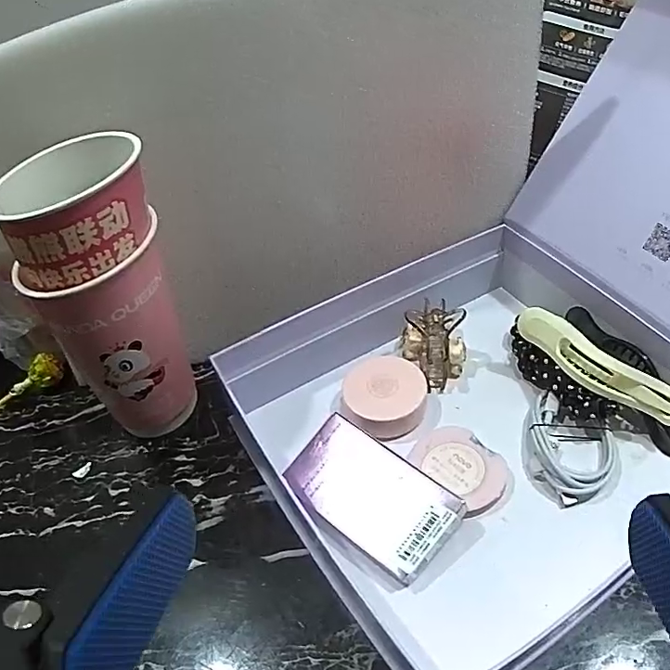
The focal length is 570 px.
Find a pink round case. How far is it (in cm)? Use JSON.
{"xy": [384, 394], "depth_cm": 32.8}
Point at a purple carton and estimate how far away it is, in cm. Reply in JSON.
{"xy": [378, 506], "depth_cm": 28.1}
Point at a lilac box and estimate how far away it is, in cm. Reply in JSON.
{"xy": [317, 320], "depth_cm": 33.9}
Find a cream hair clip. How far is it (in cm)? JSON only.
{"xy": [605, 371], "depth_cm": 31.2}
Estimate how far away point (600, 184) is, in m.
0.345
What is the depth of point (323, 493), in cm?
28.6
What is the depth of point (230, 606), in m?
0.259
